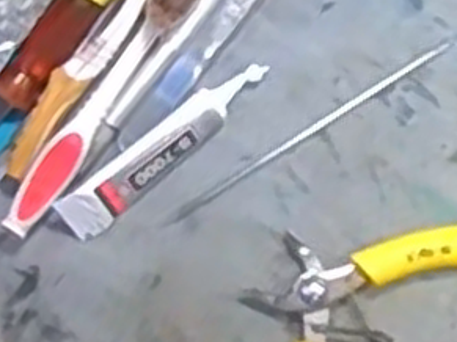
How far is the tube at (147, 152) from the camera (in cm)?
33.1
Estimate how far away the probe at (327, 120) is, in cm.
34.3
